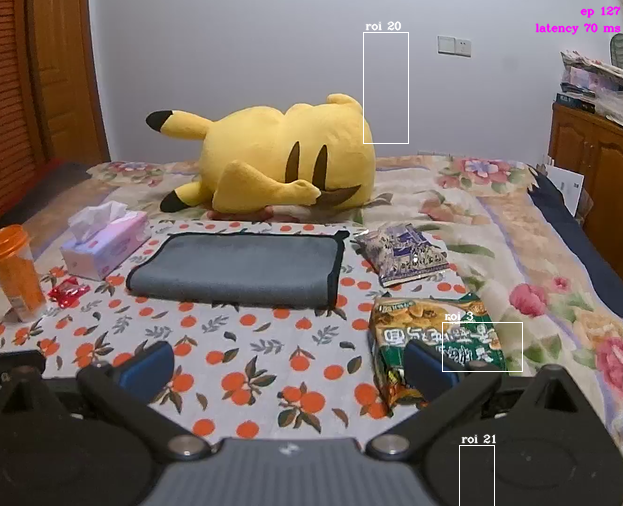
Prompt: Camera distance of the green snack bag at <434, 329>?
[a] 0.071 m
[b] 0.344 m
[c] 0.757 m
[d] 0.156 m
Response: b

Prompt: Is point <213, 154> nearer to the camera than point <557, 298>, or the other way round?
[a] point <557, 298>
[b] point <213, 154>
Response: a

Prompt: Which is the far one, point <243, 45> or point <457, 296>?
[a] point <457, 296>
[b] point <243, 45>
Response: b

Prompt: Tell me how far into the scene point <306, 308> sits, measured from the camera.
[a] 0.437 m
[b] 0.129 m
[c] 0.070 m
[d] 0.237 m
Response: a

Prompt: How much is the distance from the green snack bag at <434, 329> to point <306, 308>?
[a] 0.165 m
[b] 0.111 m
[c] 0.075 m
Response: a

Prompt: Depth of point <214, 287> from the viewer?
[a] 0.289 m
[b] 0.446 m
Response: b

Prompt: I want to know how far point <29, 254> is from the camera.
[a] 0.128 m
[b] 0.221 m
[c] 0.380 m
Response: c

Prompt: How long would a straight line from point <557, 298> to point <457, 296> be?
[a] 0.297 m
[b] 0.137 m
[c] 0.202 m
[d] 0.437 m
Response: c

